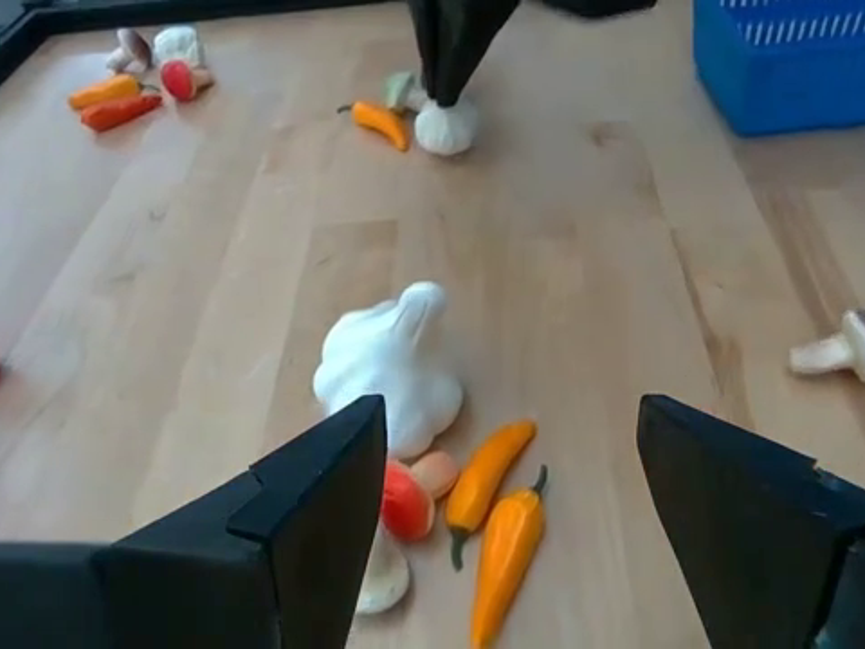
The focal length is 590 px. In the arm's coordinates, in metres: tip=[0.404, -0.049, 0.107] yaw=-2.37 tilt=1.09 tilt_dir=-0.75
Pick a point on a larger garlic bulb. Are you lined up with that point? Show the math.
Larger garlic bulb: at (393, 366)
Going straight down, the gripper lands at: (520, 615)
Error right in the picture: about -0.040 m
Error up in the picture: about 0.068 m
Picture right, in the arm's axes = (cos(yaw), sin(yaw)) = (cos(-2.37), sin(-2.37)) = (-0.717, -0.697)
Picture up, in the arm's axes = (-sin(yaw), cos(yaw)) = (0.697, -0.717)
Move = error right * picture right + error up * picture up = -0.040 * (-0.717, -0.697) + 0.068 * (0.697, -0.717) = (0.076, -0.021) m
Goal = tip + move = (0.404, -0.049) + (0.076, -0.021) = (0.480, -0.070) m
Length of the move = sqrt(0.076^2 + (-0.021)^2) = 0.079 m
Lined up (within 0.02 m)? 0.079 >= 0.02, so no
